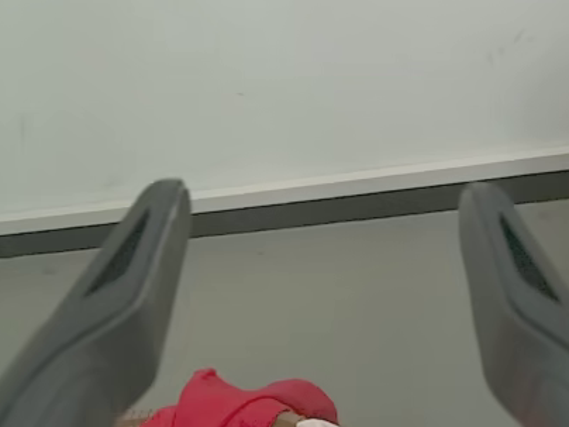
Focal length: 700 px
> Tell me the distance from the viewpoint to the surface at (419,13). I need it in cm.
67.2 centimetres
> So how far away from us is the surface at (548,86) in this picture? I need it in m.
0.702 metres
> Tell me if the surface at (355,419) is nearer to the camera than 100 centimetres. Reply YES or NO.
YES
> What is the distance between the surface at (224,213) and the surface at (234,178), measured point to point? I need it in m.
0.055 metres
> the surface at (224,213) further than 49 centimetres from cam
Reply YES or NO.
YES
